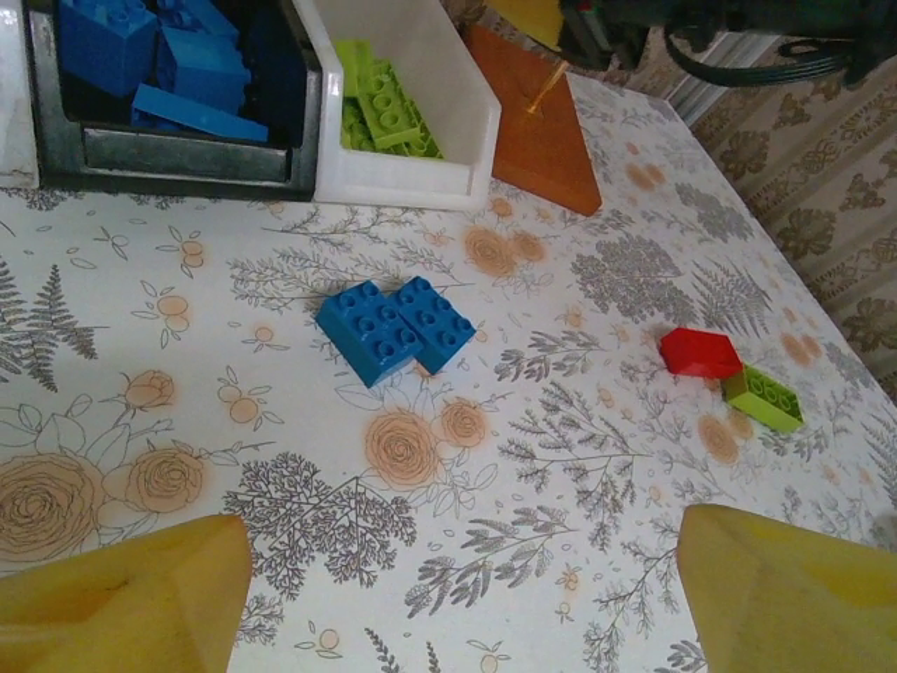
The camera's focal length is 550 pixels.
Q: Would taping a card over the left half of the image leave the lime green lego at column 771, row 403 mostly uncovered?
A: Yes.
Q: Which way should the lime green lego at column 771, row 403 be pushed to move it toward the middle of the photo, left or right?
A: Left.
